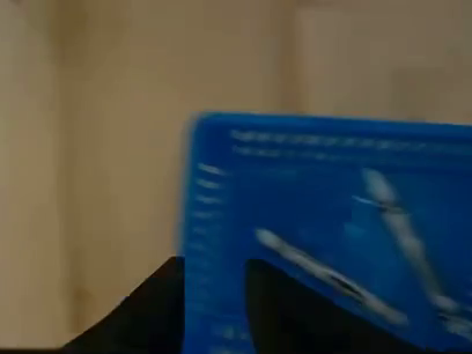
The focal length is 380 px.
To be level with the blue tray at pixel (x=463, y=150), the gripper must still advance 5.4 centimetres.
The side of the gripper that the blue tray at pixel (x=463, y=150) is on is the right.
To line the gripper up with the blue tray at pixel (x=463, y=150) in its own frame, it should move 10.2 centimetres right and 2.7 centimetres up.
